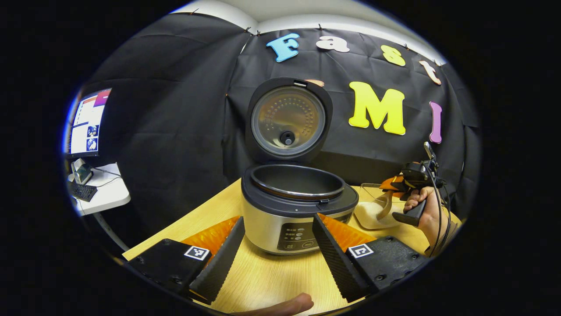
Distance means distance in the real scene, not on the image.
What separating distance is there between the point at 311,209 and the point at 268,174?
6.31 inches

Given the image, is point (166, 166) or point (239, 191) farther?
point (166, 166)

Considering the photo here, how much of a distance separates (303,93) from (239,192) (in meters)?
0.394

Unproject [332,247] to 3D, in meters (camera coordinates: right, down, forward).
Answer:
(0.039, 0.073, 0.078)

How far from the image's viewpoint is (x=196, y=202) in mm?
670

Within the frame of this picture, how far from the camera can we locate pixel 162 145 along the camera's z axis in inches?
19.26

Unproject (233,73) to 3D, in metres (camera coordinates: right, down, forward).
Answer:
(-0.303, -0.637, 0.707)

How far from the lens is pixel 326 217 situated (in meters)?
0.125

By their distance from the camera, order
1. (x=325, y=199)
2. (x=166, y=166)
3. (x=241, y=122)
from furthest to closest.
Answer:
1. (x=241, y=122)
2. (x=166, y=166)
3. (x=325, y=199)

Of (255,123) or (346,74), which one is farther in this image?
(346,74)

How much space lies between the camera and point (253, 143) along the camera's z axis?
30.8 cm

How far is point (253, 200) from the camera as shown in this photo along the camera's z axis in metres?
0.164

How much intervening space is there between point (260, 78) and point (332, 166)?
71.0cm

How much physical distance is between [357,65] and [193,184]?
1.195 metres

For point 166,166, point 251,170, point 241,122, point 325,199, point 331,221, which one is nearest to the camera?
point 331,221

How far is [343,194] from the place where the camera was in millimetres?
208

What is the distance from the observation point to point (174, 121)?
20.30 inches

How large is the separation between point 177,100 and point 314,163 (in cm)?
78.7

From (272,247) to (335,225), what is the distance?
0.110 meters

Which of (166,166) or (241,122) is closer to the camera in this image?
(166,166)

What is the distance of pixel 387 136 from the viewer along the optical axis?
1.731 ft

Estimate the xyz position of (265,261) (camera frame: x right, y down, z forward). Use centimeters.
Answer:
(-2.5, 19.7, 17.6)

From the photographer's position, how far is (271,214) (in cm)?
14.7
